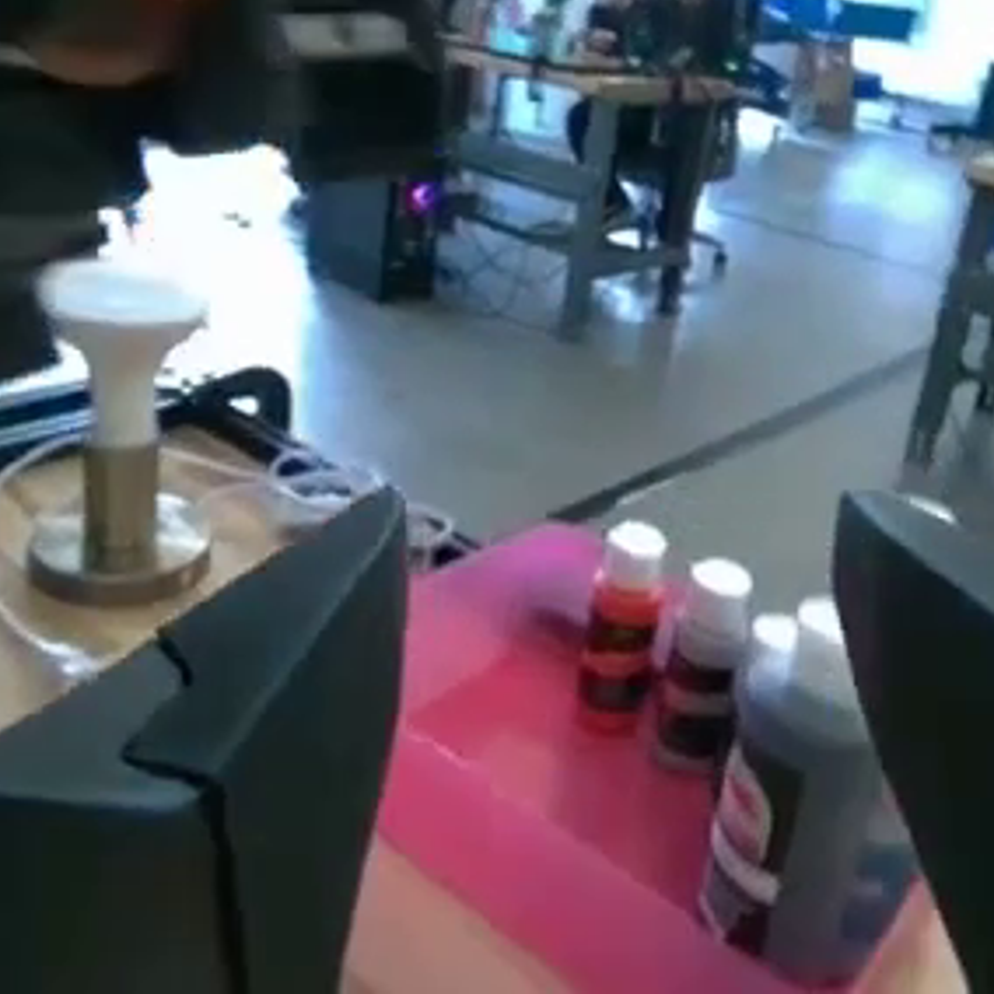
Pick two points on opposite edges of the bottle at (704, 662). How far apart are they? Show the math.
Actual size ≈ 10.0 cm
Opposite edges: (687, 767), (721, 560)
Apparent size = √((721 − 687)² + (767 − 560)²) = 210 px
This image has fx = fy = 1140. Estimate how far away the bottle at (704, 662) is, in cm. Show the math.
Depth = focal length × actual size / apparent size = 1140 × 10.0 / 210 = 54.3 cm
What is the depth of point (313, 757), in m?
0.072
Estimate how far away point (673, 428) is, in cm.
314.9
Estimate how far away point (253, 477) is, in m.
0.755
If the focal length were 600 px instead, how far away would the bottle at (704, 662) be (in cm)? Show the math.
Depth = focal length × actual size / apparent size = 600 × 10.0 / 210 = 28.6 cm
